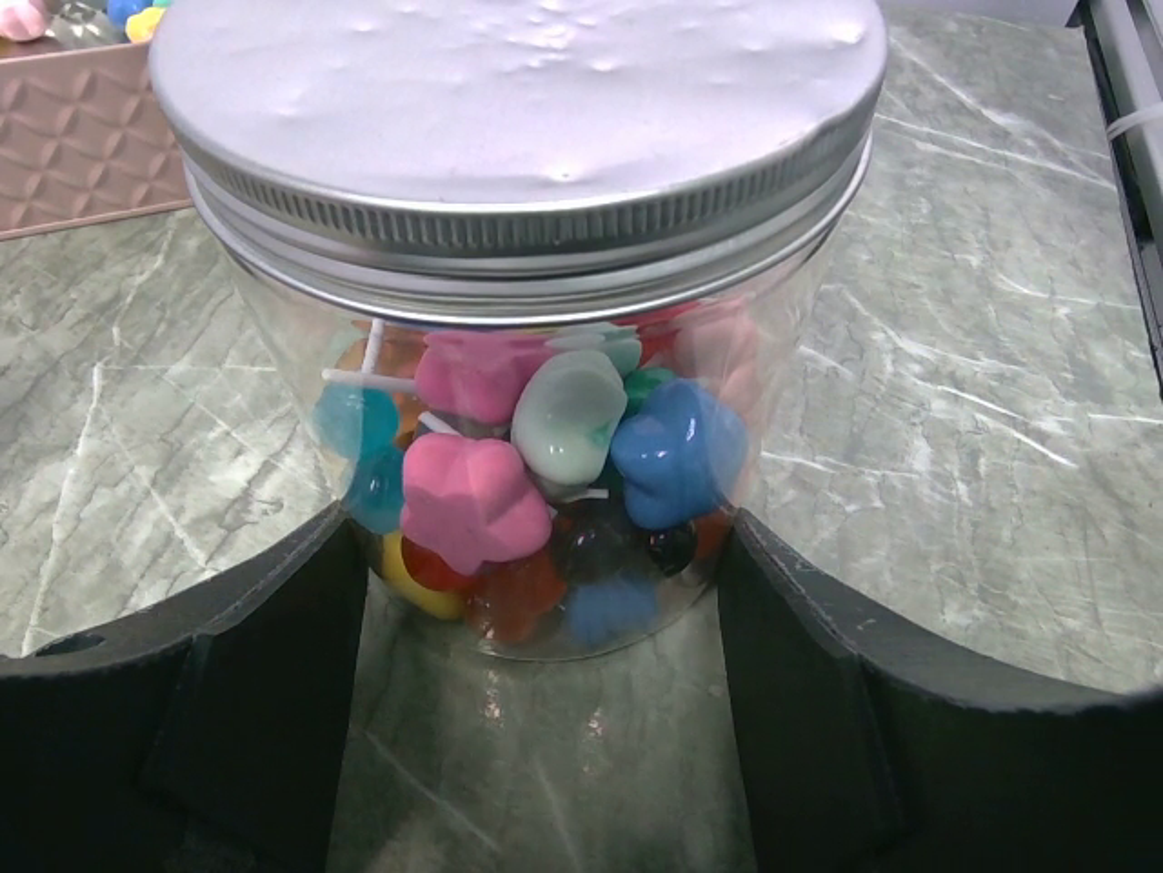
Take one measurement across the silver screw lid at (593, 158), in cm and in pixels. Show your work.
Actual size ≈ 6.9 cm
Edges: (188, 158), (865, 158)
Size in pixels = 865 - 188 = 677 px
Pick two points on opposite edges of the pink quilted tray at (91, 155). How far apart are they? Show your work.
Actual size ≈ 5.0 cm
Edges: (65, 51), (95, 220)
Size in pixels = sqrt((95 - 65)^2 + (220 - 51)^2) = 172 px
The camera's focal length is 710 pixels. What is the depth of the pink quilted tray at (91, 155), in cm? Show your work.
Distance = focal length * actual size / size in pixels = 710 * 5.0 / 172 = 20.6 cm
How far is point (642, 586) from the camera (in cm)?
12.4
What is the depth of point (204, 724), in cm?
7.8
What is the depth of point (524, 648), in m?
0.13
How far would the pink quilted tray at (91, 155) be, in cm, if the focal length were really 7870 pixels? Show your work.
Distance = focal length * actual size / size in pixels = 7870 * 5.0 / 172 = 228.8 cm
